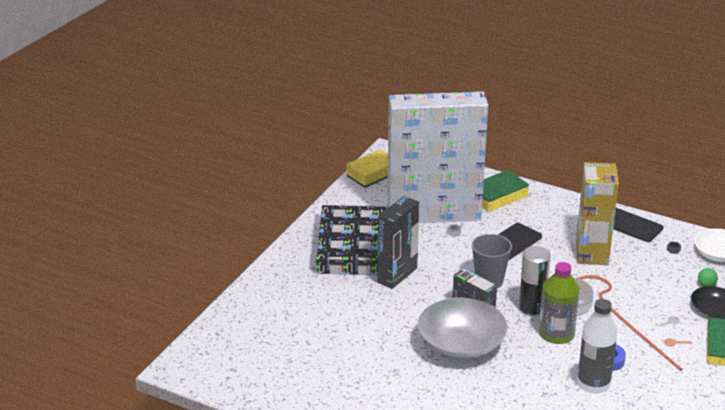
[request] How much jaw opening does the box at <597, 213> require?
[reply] 7 cm
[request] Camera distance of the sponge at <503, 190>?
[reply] 318 cm
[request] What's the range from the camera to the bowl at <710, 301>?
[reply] 290 cm
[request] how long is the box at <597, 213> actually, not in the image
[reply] 21 cm
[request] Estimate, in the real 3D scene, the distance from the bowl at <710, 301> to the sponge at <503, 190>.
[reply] 52 cm
